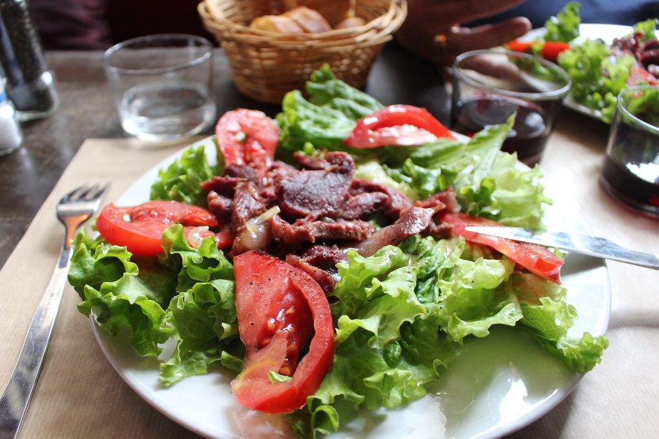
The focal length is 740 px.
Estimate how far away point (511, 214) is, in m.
0.398
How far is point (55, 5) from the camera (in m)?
0.734
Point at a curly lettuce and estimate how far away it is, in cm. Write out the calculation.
Pixel: (162, 301)
Opposite edges: (73, 254), (241, 345)
Apparent size = sqrt((241 - 73)^2 + (345 - 254)^2) = 191 px
True size: about 8.8 cm
Depth = focal length * true size / apparent size = 740 * 8.8 / 191 = 34.1 cm
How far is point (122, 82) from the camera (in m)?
0.520
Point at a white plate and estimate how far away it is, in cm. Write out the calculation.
Pixel: (584, 35)
Opposite edges: (573, 109), (593, 25)
Apparent size = sqrt((593 - 573)^2 + (109 - 25)^2) = 86 px
True size: about 7.2 cm
Depth = focal length * true size / apparent size = 740 * 7.2 / 86 = 62.0 cm
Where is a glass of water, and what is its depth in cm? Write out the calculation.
Pixel: (163, 85)
Opposite edges: (127, 40), (199, 131)
Apparent size = sqrt((199 - 127)^2 + (131 - 40)^2) = 116 px
True size: about 8.7 cm
Depth = focal length * true size / apparent size = 740 * 8.7 / 116 = 55.5 cm
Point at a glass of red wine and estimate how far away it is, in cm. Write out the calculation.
Pixel: (507, 97)
Opposite edges: (453, 72), (555, 119)
Apparent size = sqrt((555 - 453)^2 + (119 - 72)^2) = 112 px
True size: about 7.6 cm
Depth = focal length * true size / apparent size = 740 * 7.6 / 112 = 50.2 cm
